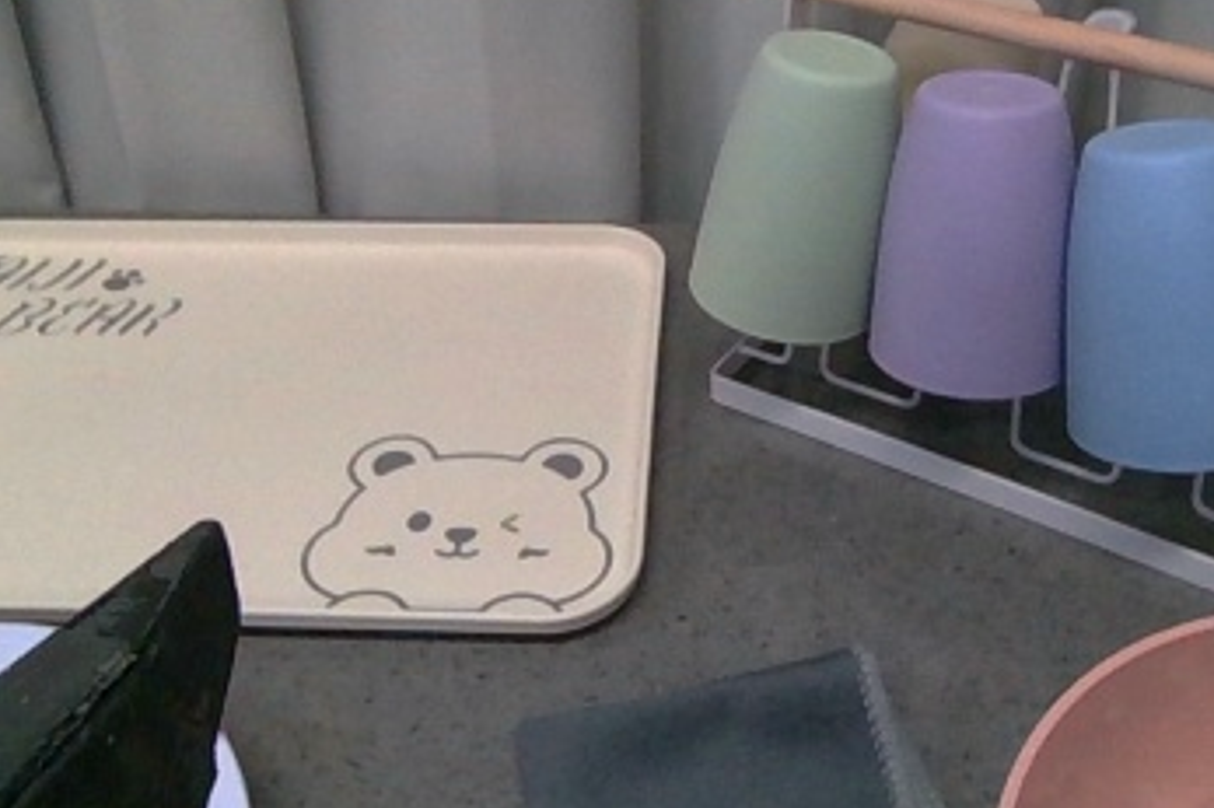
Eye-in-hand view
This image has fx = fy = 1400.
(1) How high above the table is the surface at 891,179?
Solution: It's 12.7 cm up.
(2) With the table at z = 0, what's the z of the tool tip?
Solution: The drop is 30.0 cm.
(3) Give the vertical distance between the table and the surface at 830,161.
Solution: It's 13.4 cm up.
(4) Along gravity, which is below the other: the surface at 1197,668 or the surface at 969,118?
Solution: It's the surface at 1197,668.
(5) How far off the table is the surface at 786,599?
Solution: It's 0.0 cm up.
